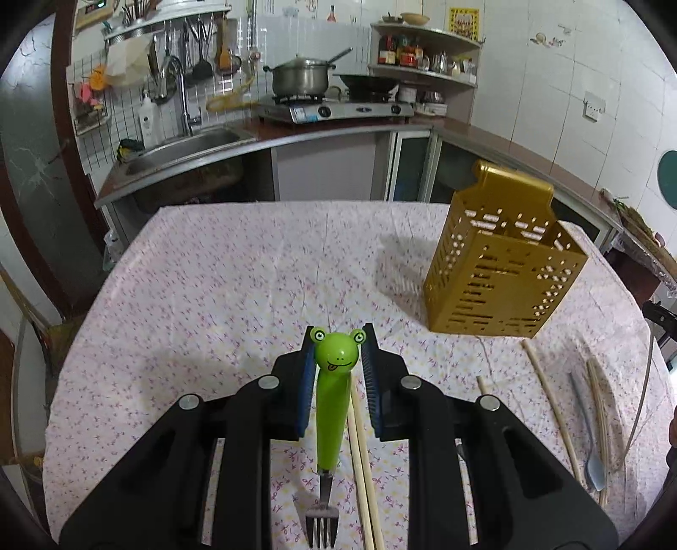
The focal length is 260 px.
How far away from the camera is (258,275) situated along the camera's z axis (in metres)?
0.31

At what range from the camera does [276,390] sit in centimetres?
7.1

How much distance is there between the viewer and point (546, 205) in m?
0.22

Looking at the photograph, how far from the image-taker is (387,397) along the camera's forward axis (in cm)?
7.1

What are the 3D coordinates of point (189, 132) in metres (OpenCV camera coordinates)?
(-0.665, -0.616, 0.912)

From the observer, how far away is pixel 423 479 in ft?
0.13

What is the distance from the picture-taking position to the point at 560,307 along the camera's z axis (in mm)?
291

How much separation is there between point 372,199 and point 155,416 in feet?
4.45

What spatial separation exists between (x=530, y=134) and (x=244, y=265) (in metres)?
1.82

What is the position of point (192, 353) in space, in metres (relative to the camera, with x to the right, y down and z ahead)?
(-0.148, 0.085, 0.226)

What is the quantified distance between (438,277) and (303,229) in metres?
0.21

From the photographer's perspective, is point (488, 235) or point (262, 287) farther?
point (262, 287)

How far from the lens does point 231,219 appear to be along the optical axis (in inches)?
15.88

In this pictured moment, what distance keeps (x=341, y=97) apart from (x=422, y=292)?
1302 millimetres

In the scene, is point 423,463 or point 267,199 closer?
point 423,463

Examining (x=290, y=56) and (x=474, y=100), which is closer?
(x=290, y=56)

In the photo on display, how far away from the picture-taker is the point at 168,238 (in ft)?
1.17
